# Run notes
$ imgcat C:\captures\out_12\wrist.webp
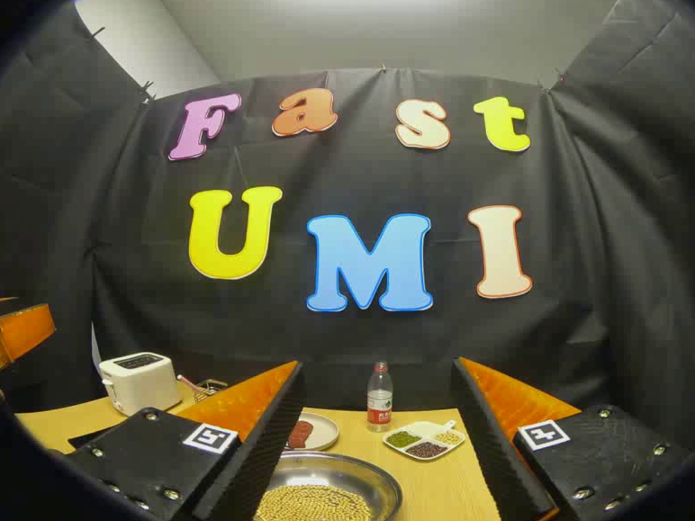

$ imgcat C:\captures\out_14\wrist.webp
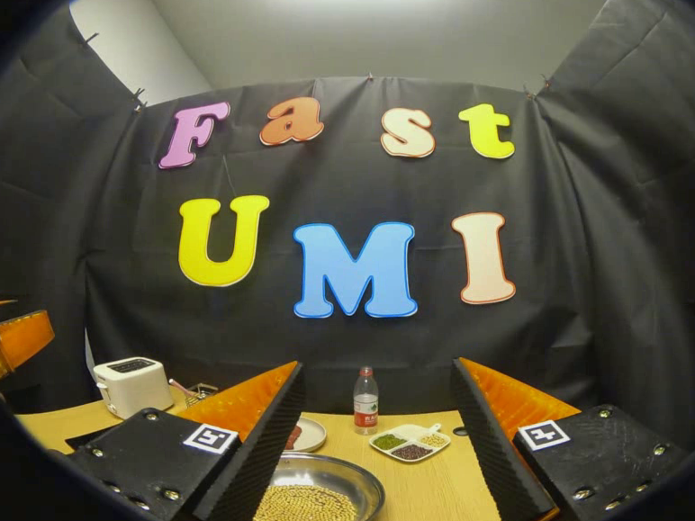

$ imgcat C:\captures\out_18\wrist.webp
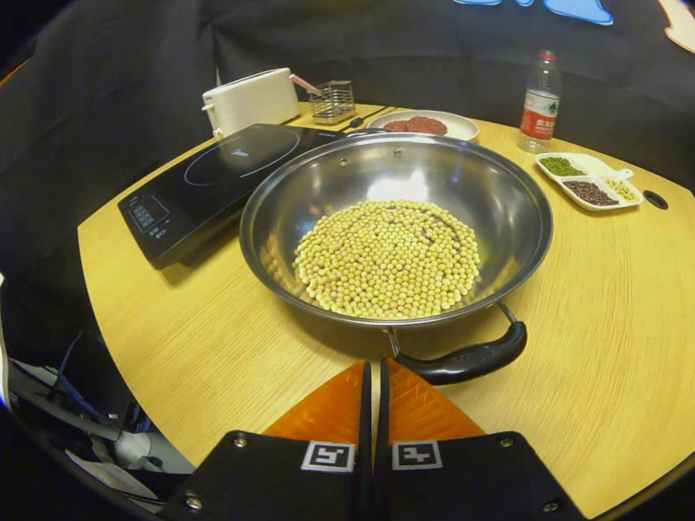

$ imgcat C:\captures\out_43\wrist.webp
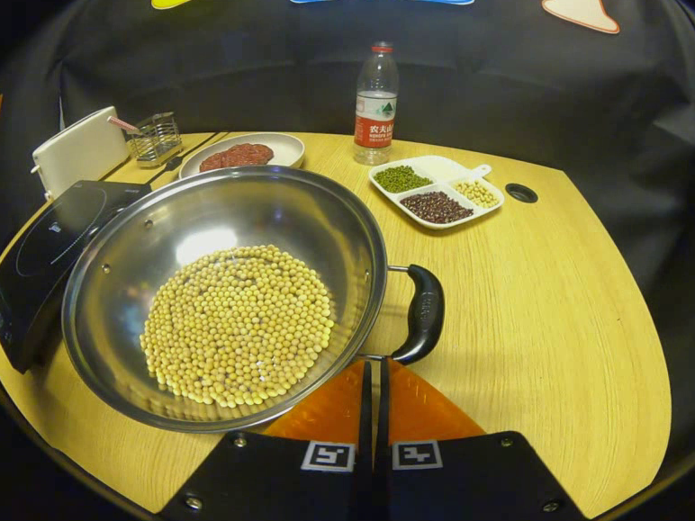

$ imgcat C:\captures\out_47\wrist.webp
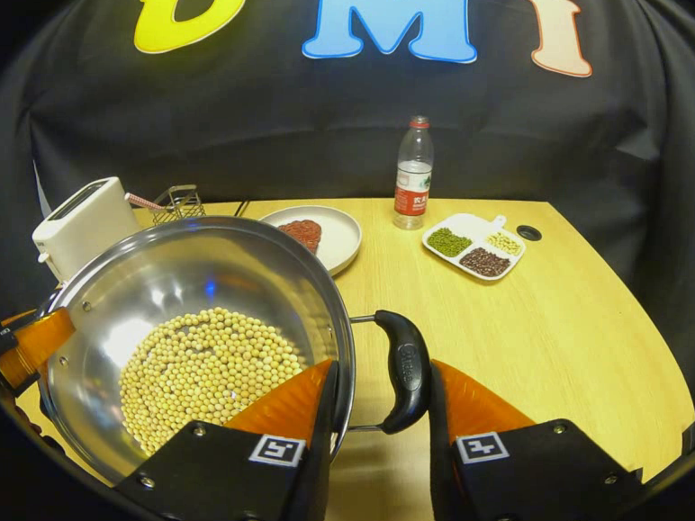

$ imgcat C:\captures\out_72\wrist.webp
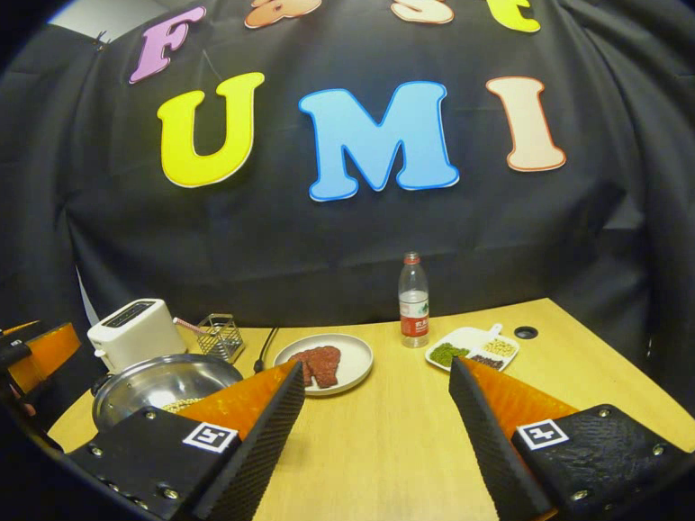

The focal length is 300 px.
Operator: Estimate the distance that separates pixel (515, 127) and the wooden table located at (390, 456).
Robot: approx. 79.6 centimeters
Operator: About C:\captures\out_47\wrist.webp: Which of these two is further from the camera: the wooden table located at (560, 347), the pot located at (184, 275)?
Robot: the wooden table
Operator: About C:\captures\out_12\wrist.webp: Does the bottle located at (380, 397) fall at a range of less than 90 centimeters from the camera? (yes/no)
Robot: yes
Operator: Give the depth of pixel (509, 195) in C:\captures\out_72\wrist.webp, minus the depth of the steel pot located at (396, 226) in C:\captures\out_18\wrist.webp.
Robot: 29.7 centimeters
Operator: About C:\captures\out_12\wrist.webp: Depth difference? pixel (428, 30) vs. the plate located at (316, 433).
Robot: approx. 100.6 centimeters
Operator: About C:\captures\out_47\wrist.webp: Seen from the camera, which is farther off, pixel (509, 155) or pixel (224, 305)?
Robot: pixel (509, 155)
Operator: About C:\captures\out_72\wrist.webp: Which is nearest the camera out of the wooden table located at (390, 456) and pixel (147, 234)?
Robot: the wooden table located at (390, 456)
